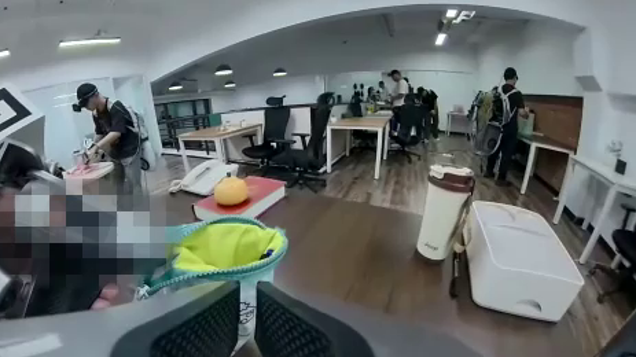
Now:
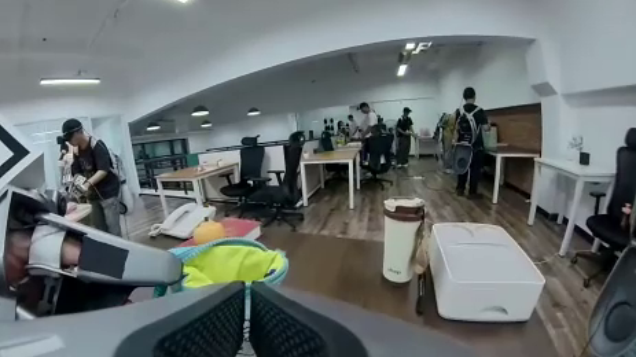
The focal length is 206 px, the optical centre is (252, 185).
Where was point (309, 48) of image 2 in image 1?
[343, 5]
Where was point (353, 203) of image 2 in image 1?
[378, 174]
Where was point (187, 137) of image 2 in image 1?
[210, 98]
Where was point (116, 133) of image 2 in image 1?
[137, 93]
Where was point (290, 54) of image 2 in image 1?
[322, 10]
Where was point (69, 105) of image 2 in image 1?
[90, 66]
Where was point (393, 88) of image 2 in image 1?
[429, 57]
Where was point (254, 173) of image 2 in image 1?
[278, 135]
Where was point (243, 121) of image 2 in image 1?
[269, 82]
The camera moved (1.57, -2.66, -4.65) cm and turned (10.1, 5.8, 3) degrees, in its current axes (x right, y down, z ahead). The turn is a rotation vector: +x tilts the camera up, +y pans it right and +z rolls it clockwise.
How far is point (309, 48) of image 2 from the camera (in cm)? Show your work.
In image 1: (343, 5)
Lens distortion: too large to triangulate
Estimated depth ≈ 240.7 cm
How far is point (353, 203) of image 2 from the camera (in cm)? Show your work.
In image 1: (378, 174)
Lens distortion: too large to triangulate
Estimated depth ≈ 277.1 cm
